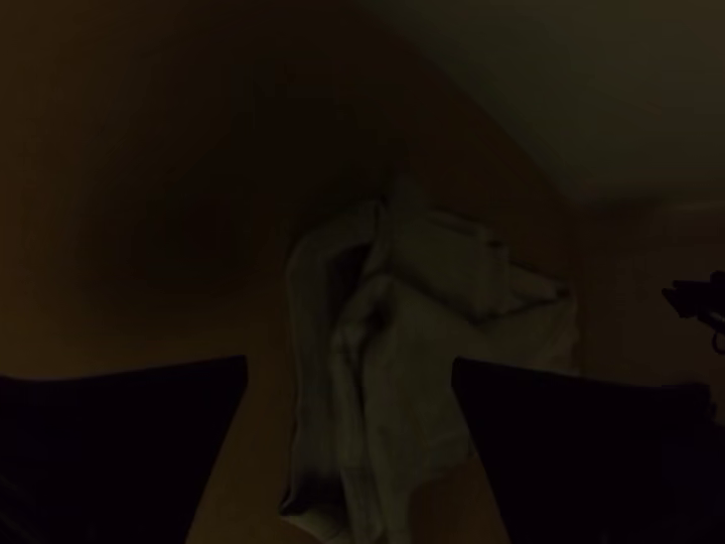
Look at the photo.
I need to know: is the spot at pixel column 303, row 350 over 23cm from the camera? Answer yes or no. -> no
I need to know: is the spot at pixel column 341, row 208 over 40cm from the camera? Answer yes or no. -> no
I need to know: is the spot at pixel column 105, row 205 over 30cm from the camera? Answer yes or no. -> no
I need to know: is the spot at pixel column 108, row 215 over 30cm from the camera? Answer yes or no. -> no
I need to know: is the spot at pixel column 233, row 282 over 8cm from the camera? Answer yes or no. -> yes
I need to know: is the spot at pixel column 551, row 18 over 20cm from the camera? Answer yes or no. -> yes
